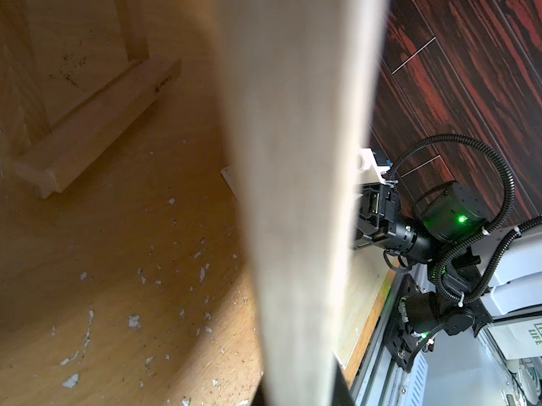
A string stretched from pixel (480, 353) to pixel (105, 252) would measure 84.7 cm.
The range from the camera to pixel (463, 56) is 54.2 cm.
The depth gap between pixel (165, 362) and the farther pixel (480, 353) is 40.1 cm.
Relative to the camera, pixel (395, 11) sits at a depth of 58.2 cm.
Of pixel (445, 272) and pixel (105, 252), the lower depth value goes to pixel (105, 252).
